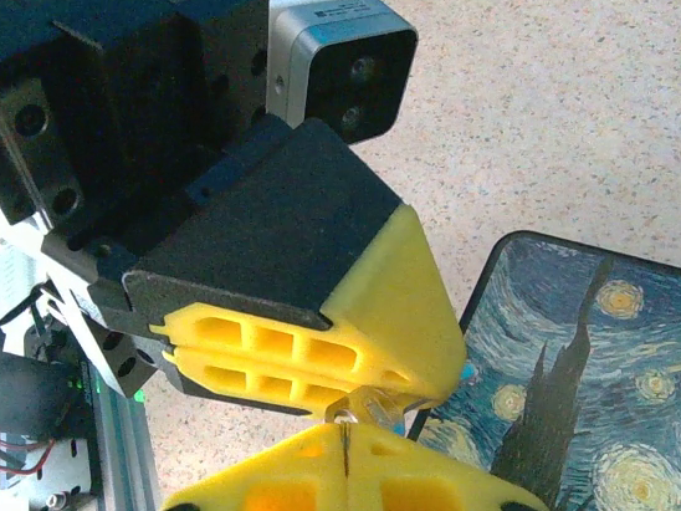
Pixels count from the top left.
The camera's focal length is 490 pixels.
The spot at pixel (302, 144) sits 0.112 metres from the camera.
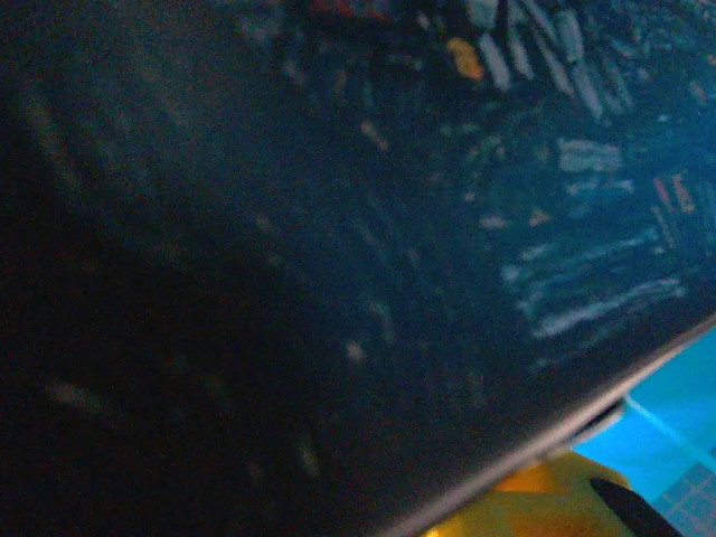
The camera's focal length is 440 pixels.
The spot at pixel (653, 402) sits 0.636 metres from the camera.
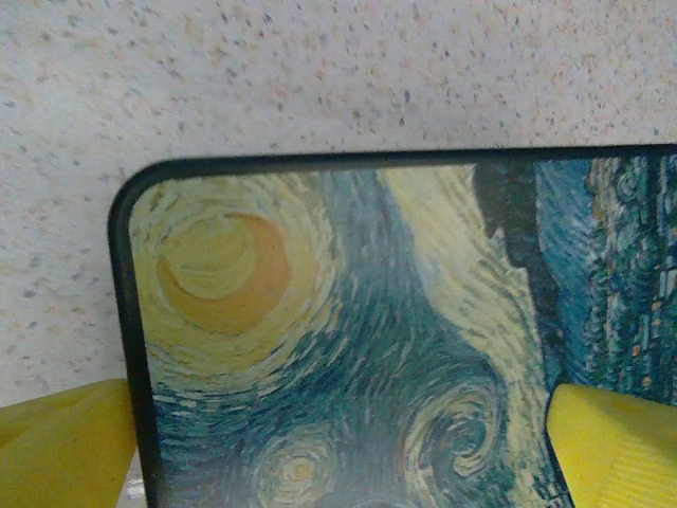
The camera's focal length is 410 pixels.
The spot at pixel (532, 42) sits 0.208 metres from the camera.
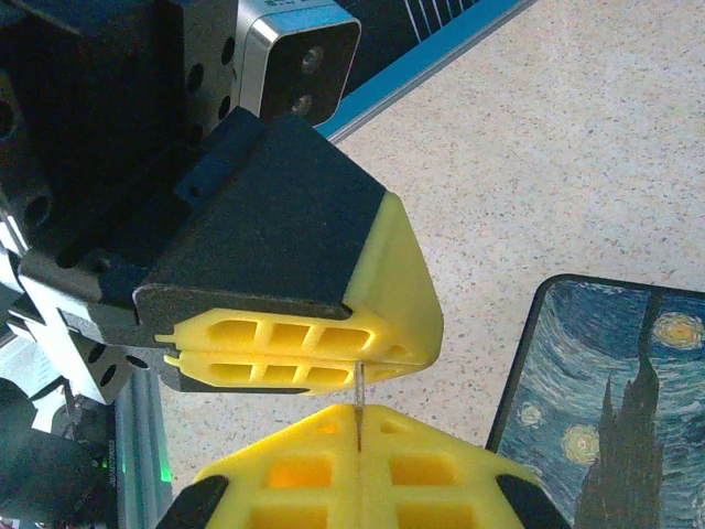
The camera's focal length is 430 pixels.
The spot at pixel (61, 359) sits 0.105 metres from the camera.
